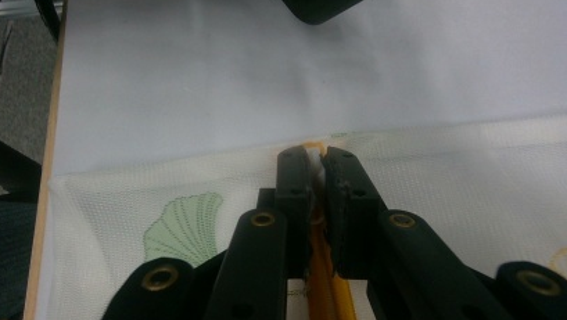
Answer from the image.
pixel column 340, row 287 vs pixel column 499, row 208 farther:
Pixel column 499, row 208
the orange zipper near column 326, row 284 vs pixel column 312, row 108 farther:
Pixel column 312, row 108
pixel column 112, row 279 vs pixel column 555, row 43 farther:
Pixel column 555, row 43
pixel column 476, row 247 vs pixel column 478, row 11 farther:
Pixel column 478, row 11
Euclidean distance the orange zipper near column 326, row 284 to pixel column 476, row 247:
2.5 in
